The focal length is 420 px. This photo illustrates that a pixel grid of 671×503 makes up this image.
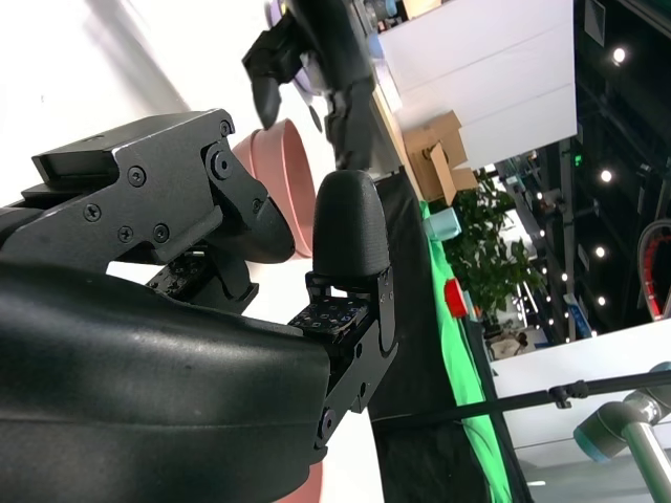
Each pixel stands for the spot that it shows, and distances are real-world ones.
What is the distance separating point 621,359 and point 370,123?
2.52 m

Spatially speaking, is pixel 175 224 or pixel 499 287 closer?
pixel 175 224

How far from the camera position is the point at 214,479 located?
0.236ft

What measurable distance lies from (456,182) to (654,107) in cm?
190.9

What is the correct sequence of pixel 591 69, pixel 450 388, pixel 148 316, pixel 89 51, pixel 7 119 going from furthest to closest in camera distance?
1. pixel 591 69
2. pixel 450 388
3. pixel 89 51
4. pixel 7 119
5. pixel 148 316

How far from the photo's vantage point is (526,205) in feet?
14.07

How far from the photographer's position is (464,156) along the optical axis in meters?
2.32

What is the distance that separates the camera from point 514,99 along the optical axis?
222.3 cm

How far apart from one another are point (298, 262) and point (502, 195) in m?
3.84

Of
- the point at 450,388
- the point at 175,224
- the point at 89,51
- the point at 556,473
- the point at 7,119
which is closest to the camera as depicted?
the point at 175,224

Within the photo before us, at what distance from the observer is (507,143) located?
7.883ft

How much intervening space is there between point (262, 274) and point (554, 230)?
4.53m

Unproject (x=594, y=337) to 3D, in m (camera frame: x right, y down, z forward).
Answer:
(1.468, 0.478, 2.341)

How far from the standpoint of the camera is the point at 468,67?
2096 mm

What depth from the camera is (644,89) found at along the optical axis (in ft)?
10.00

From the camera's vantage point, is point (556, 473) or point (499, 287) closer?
point (556, 473)

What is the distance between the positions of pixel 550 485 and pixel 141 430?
2.17m

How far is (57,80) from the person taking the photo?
233 mm

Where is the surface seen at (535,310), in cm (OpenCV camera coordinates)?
(208.4, 59.6, 435.4)

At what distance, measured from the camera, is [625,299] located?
4.22m

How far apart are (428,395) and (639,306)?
4.30 metres

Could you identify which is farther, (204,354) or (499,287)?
(499,287)

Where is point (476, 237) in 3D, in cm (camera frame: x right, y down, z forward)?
(135.7, -16.8, 405.8)
